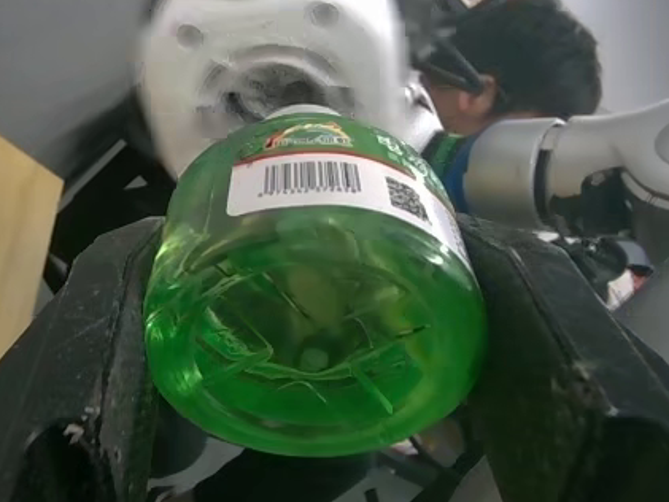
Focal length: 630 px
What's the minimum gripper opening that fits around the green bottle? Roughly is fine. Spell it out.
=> Four centimetres
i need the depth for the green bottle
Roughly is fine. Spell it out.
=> Eight centimetres
